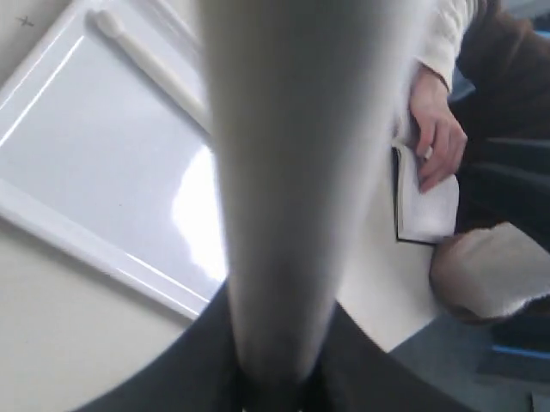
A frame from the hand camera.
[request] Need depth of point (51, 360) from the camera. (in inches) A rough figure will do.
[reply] 9 in or so.
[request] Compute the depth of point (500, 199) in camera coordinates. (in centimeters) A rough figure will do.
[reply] Its depth is about 69 cm.
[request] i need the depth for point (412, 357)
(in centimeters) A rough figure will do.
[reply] Depth: 173 cm.
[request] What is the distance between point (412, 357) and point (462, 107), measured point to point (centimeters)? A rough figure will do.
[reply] It's about 128 cm.
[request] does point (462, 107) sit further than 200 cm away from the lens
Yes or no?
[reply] No.
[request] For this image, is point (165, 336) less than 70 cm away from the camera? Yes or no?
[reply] Yes.
